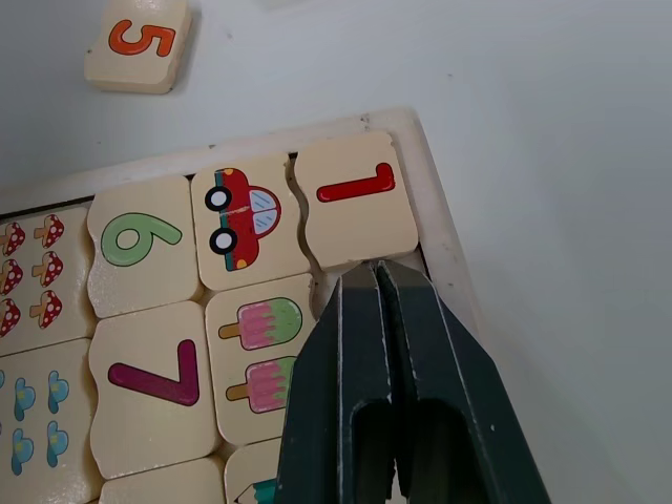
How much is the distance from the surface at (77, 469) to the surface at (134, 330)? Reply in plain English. The actual distance between the surface at (77, 469) and the surface at (134, 330) is close to 1.3 inches.
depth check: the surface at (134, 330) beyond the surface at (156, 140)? No
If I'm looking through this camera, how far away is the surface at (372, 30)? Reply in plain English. The distance from the camera to the surface at (372, 30) is 5.4 inches.
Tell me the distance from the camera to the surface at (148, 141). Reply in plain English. Seen from the camera, the surface at (148, 141) lies at a depth of 4.9 inches.
